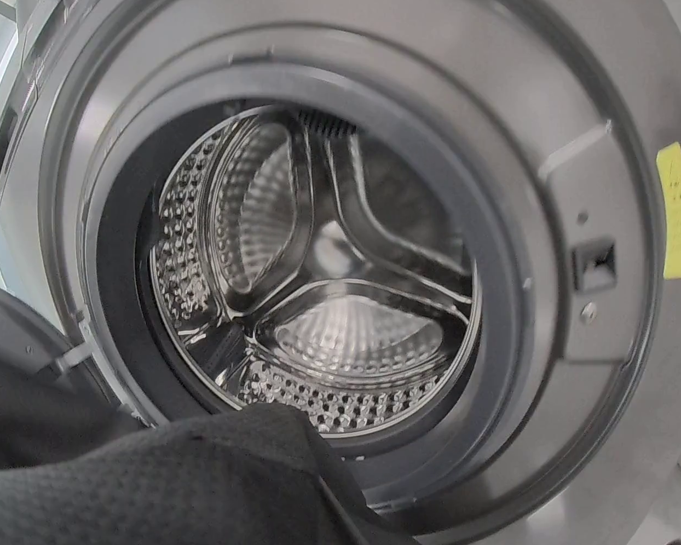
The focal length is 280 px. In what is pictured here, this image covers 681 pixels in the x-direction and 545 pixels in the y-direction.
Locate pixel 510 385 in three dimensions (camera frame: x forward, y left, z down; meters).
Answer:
(0.129, -0.088, 0.053)

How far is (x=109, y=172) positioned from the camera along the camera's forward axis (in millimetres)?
144

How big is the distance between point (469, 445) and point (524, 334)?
74 millimetres

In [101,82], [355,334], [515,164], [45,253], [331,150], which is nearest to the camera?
[515,164]

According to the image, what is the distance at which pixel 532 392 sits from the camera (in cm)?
12.9

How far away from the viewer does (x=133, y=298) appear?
22.6cm

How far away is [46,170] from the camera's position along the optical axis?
155mm

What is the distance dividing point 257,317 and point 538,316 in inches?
18.13

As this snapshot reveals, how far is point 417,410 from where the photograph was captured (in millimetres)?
227

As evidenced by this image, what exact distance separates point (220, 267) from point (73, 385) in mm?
331

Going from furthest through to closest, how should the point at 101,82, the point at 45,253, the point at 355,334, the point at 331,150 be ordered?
1. the point at 355,334
2. the point at 331,150
3. the point at 45,253
4. the point at 101,82

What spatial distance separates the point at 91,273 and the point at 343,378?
401 mm

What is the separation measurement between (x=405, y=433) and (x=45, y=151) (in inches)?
15.25

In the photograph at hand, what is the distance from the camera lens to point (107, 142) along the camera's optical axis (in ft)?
0.474

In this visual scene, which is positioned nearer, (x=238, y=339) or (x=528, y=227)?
(x=528, y=227)

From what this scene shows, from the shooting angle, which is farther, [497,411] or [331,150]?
[331,150]

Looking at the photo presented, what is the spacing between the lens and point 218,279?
49.3 centimetres

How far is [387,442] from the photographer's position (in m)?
0.226

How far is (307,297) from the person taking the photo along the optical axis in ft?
1.536

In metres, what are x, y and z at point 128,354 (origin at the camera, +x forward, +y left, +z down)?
(0.208, 0.194, 0.072)

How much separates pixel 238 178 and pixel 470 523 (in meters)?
0.525

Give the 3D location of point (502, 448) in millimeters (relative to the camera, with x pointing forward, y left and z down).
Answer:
(141, -101, 98)
